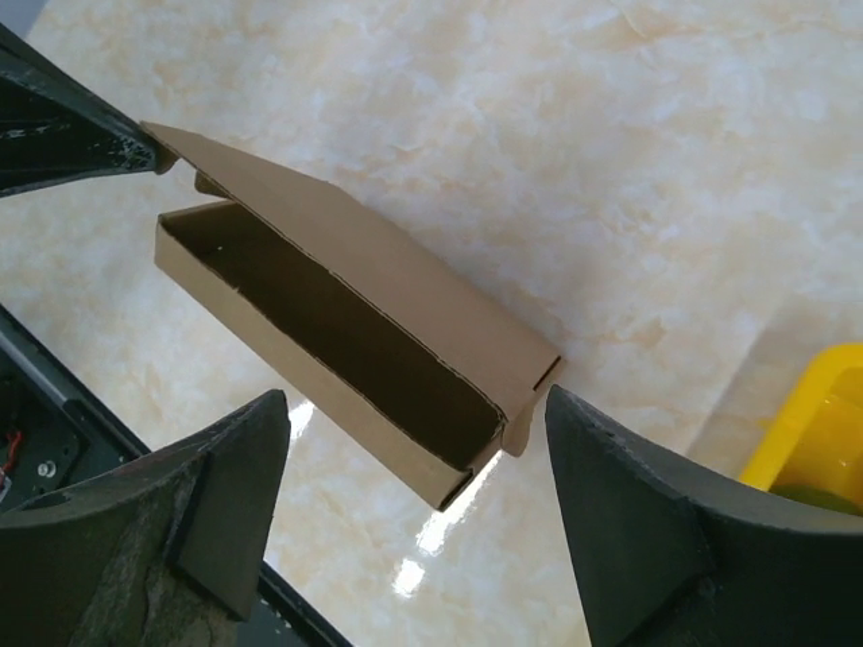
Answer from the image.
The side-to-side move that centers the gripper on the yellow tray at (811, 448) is 21.2 centimeters to the right.
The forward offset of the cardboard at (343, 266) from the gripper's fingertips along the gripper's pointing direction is 7.5 centimeters.
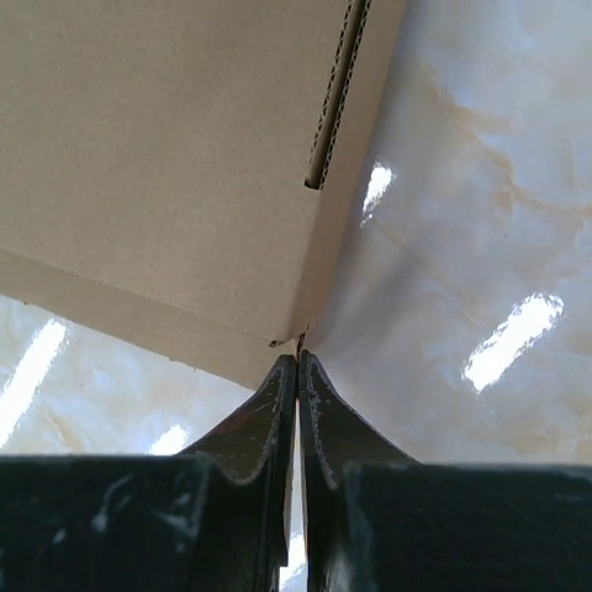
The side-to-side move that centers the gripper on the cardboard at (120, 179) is 4.7 centimeters to the left.
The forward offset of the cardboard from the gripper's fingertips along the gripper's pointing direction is 2.7 centimeters.
